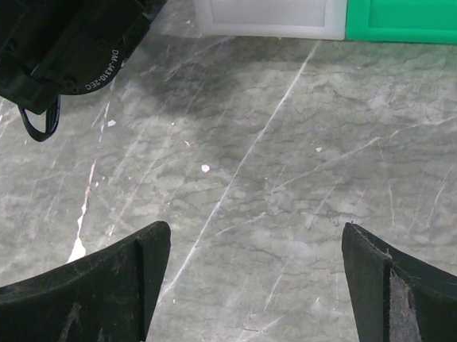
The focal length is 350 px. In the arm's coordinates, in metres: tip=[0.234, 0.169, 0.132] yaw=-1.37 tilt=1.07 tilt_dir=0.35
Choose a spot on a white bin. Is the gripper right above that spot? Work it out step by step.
White bin: pixel (303, 19)
Going straight down, the gripper lands at: (303, 241)
Error right in the picture: about 0.009 m
Error up in the picture: about 0.161 m
Picture right, in the arm's axes = (cos(yaw), sin(yaw)) = (cos(-1.37), sin(-1.37)) = (0.199, -0.980)
Picture up, in the arm's axes = (-sin(yaw), cos(yaw)) = (0.980, 0.199)
Move = error right * picture right + error up * picture up = 0.009 * (0.199, -0.980) + 0.161 * (0.980, 0.199) = (0.160, 0.023) m
Target = tip + move = (0.234, 0.169) + (0.160, 0.023) = (0.394, 0.192) m
Length of the move = sqrt(0.160^2 + 0.023^2) = 0.162 m
Lined up (within 0.02 m)? 0.162 >= 0.02, so no
